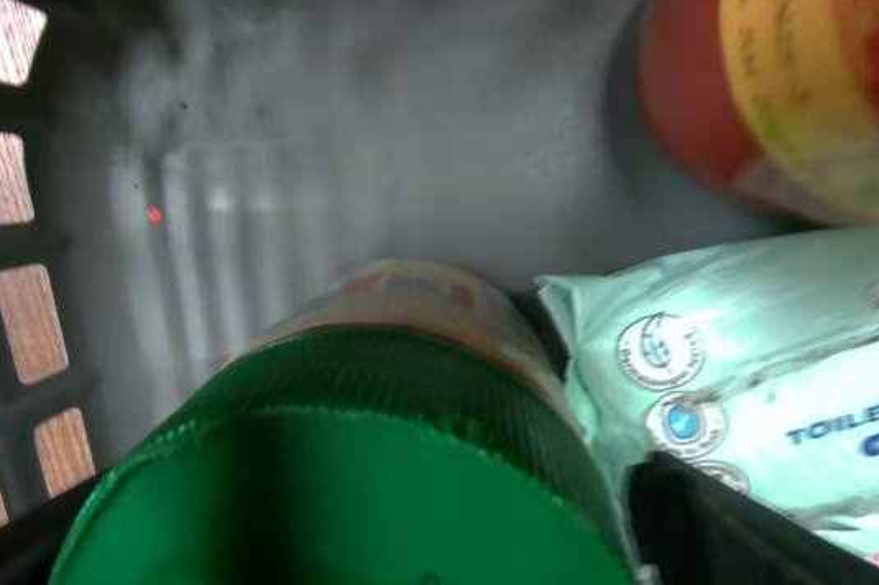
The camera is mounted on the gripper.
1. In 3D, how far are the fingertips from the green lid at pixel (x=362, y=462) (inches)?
approx. 1.9 inches
